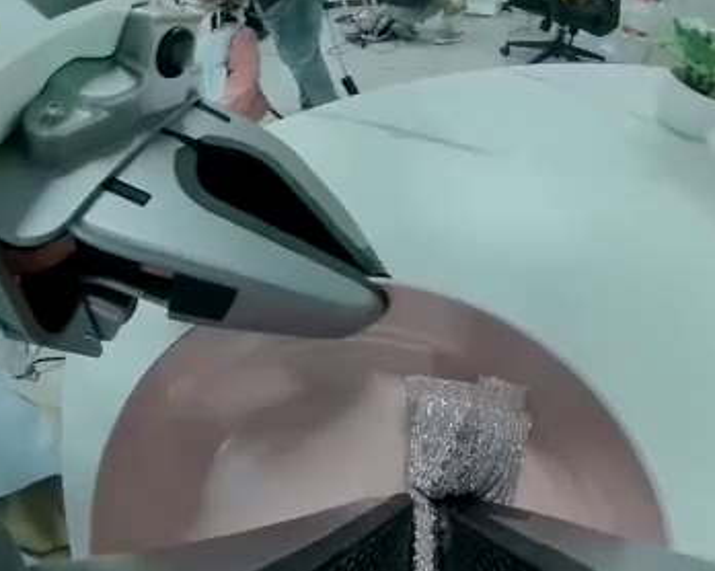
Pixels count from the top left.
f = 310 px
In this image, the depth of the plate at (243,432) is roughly 14.0 centimeters.
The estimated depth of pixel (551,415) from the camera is 9.0 centimeters.
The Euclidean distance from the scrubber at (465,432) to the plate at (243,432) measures 10.7 centimeters.
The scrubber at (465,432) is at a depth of 9.5 centimeters.
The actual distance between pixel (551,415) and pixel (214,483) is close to 16.0 centimeters.
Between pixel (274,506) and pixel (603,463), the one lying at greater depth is pixel (274,506).
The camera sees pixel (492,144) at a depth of 19.8 centimeters.
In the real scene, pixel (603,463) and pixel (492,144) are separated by 20.5 centimeters, point to point.
